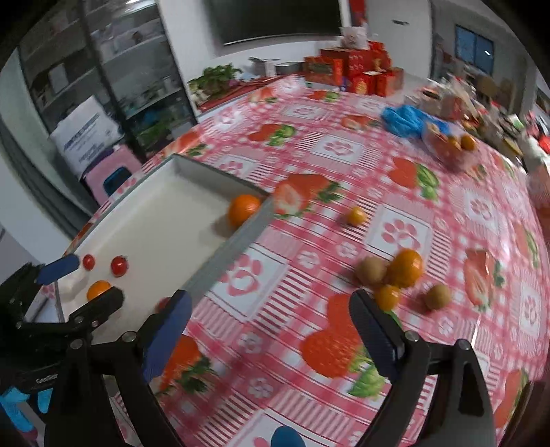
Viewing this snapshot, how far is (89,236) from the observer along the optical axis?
0.234m

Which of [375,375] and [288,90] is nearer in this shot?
[375,375]

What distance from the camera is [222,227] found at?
23.8 cm

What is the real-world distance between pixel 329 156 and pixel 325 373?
0.279 m

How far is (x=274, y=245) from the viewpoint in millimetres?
217

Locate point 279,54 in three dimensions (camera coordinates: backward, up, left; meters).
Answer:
(-1.556, 1.817, -0.097)

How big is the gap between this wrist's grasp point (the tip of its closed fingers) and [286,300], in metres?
0.057

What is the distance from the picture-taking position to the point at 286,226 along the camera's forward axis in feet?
0.751

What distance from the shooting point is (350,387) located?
0.126 m

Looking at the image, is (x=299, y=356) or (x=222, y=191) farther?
(x=222, y=191)

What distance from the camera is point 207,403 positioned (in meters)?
0.132

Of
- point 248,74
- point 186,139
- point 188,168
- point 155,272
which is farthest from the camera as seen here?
point 248,74

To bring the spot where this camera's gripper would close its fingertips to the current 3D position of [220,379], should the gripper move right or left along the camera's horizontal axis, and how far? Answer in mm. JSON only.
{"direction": "left", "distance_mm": 43}

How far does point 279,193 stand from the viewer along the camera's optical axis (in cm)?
26.0

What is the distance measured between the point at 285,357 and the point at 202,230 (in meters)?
0.165

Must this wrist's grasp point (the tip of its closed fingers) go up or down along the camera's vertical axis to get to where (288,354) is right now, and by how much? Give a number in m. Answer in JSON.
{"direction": "down", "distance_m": 0.061}

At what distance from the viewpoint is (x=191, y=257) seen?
0.219m

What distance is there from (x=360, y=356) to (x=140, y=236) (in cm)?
29.0

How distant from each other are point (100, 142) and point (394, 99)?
2.706 metres

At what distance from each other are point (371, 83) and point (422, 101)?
153.0 cm

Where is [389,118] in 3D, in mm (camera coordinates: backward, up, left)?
(-330, 237, -242)

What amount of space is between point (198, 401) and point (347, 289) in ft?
0.551

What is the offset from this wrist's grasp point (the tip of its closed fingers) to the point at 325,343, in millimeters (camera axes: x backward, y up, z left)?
(-24, -52, -44)

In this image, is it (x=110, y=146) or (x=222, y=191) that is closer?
(x=222, y=191)

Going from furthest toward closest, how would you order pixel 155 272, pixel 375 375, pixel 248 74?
pixel 248 74 > pixel 155 272 > pixel 375 375

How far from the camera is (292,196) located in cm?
25.4

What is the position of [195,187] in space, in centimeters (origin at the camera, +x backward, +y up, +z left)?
(-28.9, 6.9, 10.7)
